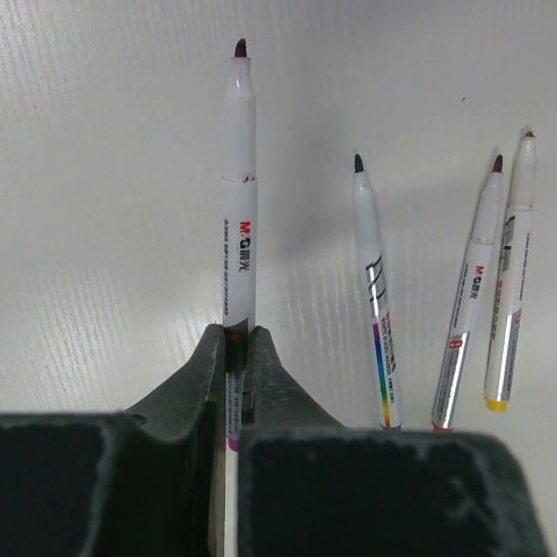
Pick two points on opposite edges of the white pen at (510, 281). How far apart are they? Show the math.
Physical size ≈ 13.0 cm
Edge pixels: (495, 411), (529, 131)
Size in the image = √((529 − 495)² + (411 − 131)²) = 282 px
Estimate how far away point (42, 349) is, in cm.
19.8
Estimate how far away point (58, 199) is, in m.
0.177
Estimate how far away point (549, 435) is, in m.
0.237
